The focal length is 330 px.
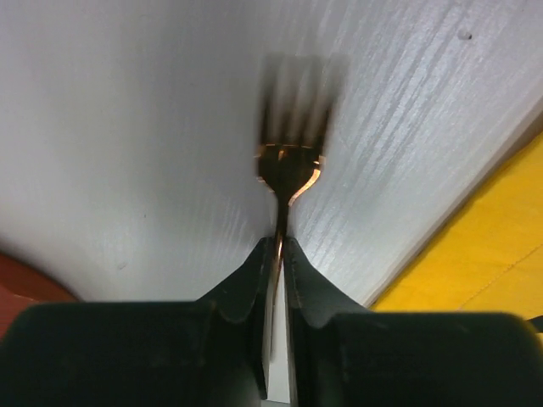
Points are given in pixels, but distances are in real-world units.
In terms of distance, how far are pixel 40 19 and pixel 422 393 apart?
0.383ft

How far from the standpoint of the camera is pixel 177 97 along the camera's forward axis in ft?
0.331

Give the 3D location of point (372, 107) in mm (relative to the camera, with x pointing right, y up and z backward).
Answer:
(29, 29, -100)

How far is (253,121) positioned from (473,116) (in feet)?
0.222

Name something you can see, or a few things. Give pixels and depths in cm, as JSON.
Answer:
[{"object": "white dinner table", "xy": [128, 127], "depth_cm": 10.9}, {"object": "copper-coloured fork", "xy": [290, 162], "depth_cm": 11.4}, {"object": "red plate", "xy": [25, 284], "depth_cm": 16.1}]

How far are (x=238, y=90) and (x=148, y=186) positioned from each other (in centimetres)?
5.3

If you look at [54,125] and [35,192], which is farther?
[35,192]

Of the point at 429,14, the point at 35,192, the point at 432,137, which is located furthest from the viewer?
the point at 35,192

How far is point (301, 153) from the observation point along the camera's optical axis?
0.112m

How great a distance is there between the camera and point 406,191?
121 mm

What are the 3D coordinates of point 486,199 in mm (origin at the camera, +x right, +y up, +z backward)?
(78, 2, -121)

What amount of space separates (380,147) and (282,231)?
5.2cm

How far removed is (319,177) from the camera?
0.391 feet

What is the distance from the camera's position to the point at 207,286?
0.168 metres

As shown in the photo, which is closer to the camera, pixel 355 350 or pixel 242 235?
pixel 355 350

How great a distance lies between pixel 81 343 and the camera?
32 mm

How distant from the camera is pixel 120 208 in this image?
0.134m

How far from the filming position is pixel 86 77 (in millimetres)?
98
